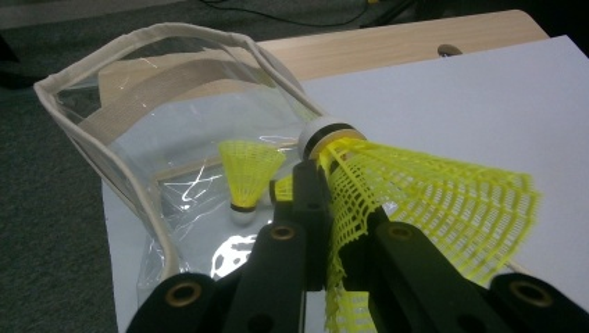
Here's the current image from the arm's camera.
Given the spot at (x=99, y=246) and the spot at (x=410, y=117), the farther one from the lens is the spot at (x=99, y=246).
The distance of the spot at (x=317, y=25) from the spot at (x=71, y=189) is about 49 in.
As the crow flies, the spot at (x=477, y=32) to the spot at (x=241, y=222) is 22 in.
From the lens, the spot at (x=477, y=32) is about 22 in away.
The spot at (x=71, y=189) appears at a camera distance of 38 in.
